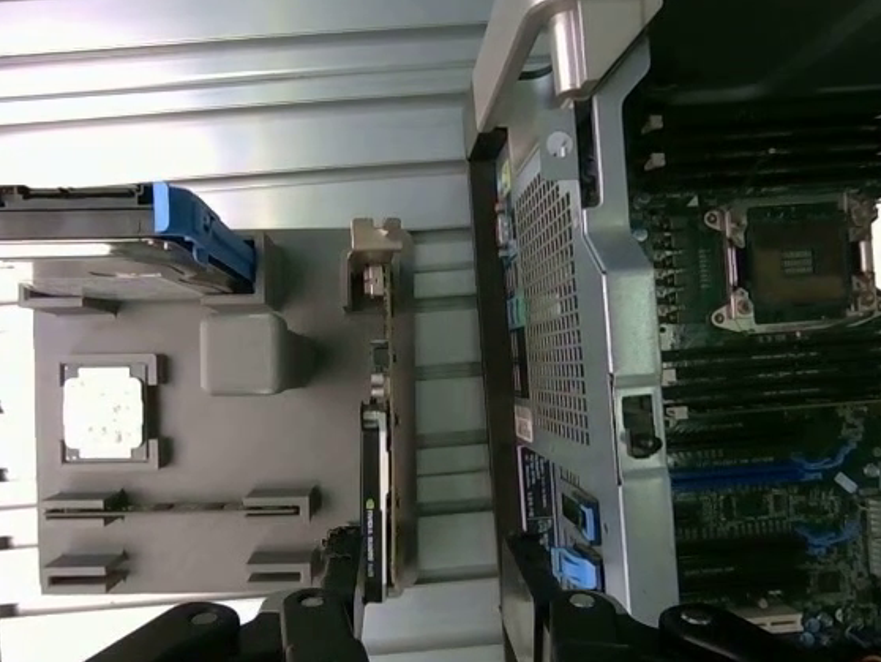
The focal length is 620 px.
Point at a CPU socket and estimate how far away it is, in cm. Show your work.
Location: (799, 263)
Edges: (725, 268), (871, 258)
Size in pixels = √((871 - 725)² + (268 - 258)²) = 146 px
Physical size ≈ 8.1 cm
Distance from the camera = focal length · physical size / size in pixels = 620 · 8.1 / 146 = 34.4 cm
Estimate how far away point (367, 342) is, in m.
0.358
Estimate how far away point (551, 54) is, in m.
0.209
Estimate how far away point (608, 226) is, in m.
0.210
